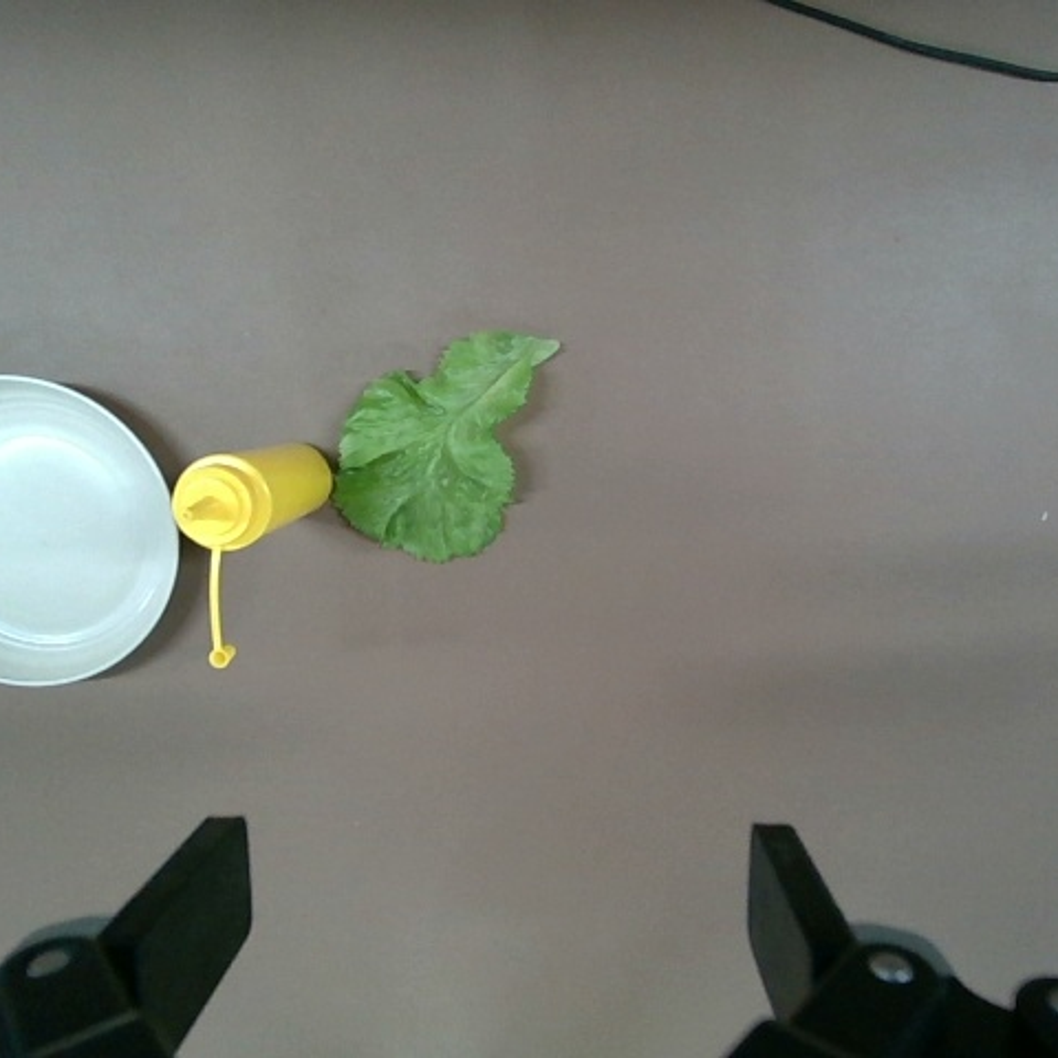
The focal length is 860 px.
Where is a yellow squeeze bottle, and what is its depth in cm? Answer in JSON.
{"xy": [232, 497], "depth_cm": 40.3}
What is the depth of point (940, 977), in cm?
10.4
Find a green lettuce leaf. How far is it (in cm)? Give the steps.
Location: (422, 461)
Edge pixels: (402, 548), (465, 339)
Apparent size = √((465 − 402)² + (548 − 339)²) = 218 px
Physical size ≈ 13.9 cm
Distance = focal length × physical size ÷ apparent size = 860 × 13.9 ÷ 218 = 54.8 cm
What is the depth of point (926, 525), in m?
0.56
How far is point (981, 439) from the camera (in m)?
0.55
